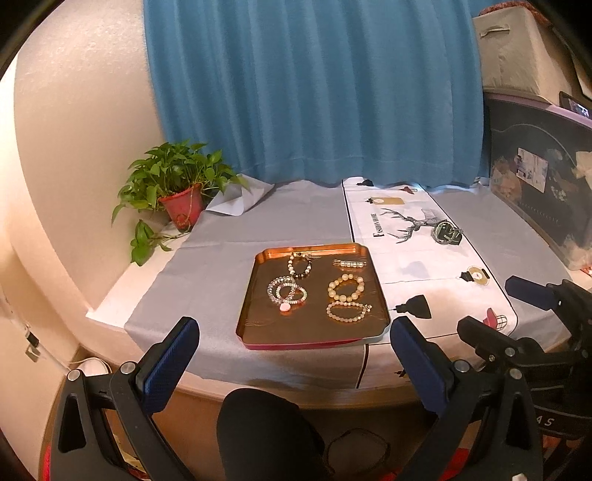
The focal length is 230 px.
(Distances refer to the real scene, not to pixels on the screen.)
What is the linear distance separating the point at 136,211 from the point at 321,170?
673mm

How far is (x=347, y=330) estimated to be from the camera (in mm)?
342

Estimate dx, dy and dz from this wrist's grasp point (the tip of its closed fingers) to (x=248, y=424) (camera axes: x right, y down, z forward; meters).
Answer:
(-0.061, 0.196, 0.106)

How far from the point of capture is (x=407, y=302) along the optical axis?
364 millimetres

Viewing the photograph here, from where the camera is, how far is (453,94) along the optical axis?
20.19 inches

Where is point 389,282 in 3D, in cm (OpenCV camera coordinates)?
(18.3, 6.0, 41.3)

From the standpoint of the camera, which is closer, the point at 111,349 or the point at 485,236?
the point at 485,236

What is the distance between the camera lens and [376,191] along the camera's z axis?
771 mm

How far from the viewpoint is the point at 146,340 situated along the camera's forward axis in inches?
15.27

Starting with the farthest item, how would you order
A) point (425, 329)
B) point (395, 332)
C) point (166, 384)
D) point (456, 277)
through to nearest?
point (456, 277) > point (425, 329) > point (395, 332) > point (166, 384)

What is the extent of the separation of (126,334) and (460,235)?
85.0cm

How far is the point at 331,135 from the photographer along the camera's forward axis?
2.315 ft

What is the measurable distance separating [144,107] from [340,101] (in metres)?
0.720

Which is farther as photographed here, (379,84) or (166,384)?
(379,84)

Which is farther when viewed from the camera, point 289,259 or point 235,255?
point 235,255

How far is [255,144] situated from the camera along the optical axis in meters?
0.765

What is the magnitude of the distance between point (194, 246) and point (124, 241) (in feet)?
0.814

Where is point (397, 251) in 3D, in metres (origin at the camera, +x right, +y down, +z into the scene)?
(0.233, 0.000, 0.482)

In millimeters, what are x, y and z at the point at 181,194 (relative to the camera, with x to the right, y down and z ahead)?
(-345, -173, 618)

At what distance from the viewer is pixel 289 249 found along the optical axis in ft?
1.724

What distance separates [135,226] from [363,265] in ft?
2.304

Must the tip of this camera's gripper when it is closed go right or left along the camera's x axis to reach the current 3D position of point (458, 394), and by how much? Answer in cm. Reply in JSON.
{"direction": "right", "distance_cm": 5.3}

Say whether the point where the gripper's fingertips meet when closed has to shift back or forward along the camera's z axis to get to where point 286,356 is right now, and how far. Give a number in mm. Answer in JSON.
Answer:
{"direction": "forward", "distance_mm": 196}

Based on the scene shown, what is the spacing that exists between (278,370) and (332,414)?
48.5 cm

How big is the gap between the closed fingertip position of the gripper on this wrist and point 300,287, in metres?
0.303

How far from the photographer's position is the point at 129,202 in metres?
0.530

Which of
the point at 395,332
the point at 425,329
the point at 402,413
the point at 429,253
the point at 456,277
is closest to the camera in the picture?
the point at 395,332
